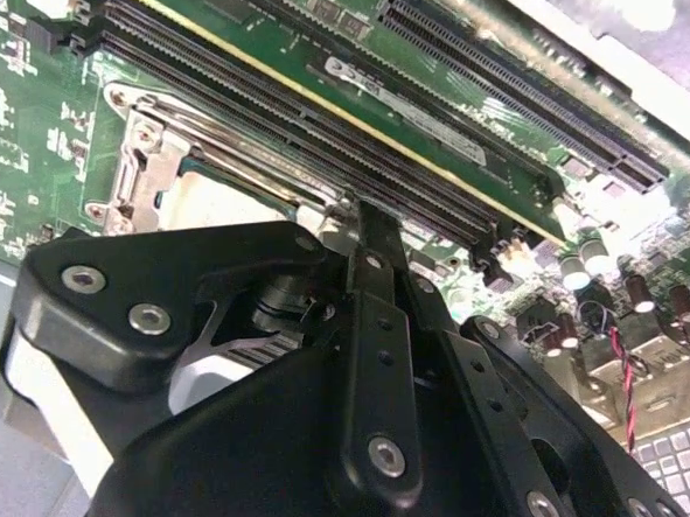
### From the camera, how far is the spot at (129, 173)? Give it in centimeters.
Approx. 15.9 cm.

### Compute the depth of the spot at (506, 305) in camera coordinates. Give it in centimeters.
Approx. 18.3 cm.

### Work out which of the spot at (99, 104) and the spot at (453, 61) is closer to the camera.
The spot at (453, 61).

### How far is the spot at (83, 344) from me, looking through this camera? Give it in centimeters.
Approx. 6.8 cm.

### From the camera's viewpoint, is the spot at (563, 361) closer in than the spot at (104, 302)?
No.

